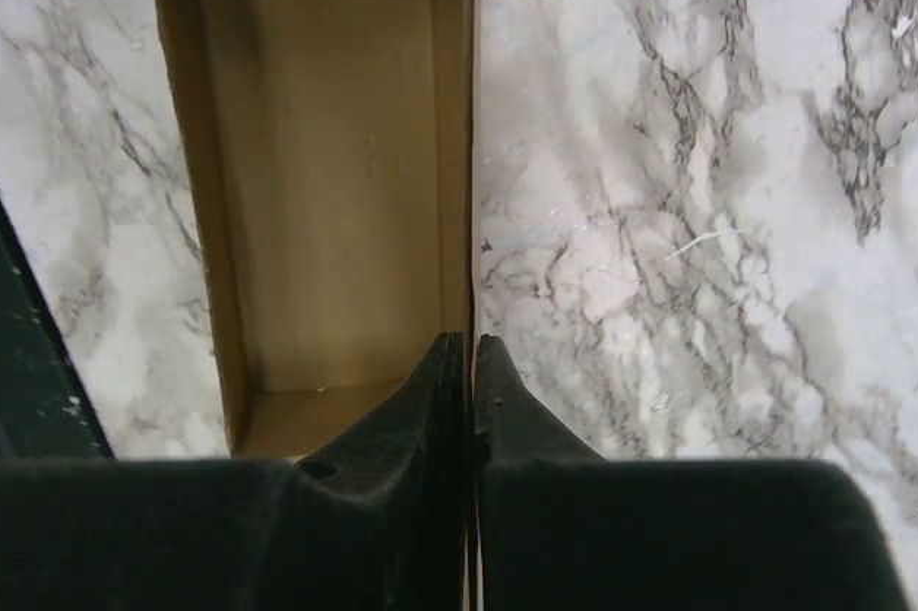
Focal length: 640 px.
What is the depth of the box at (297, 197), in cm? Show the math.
True size ≈ 11.0 cm
Edge pixels: (193, 196), (469, 200)
Apparent size = √((469 - 193)² + (200 - 196)²) = 276 px
Depth = focal length × true size / apparent size = 640 × 11.0 / 276 = 25.5 cm
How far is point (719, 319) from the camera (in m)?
0.295
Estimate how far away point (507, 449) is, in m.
0.079
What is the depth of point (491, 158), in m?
0.276
